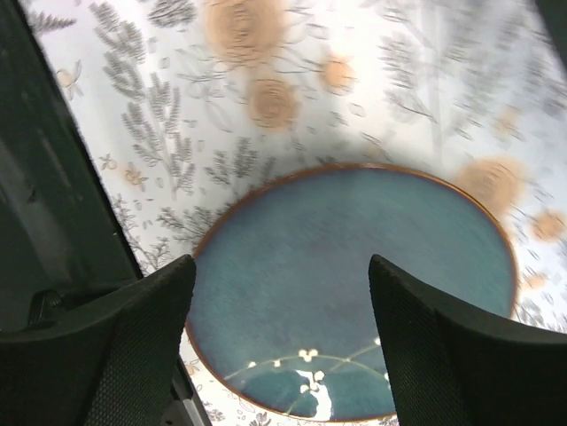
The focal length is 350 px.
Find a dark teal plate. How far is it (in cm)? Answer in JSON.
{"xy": [282, 326], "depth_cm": 25.5}
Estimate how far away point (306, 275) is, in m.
0.237
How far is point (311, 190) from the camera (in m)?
0.207
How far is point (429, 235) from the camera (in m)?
0.214
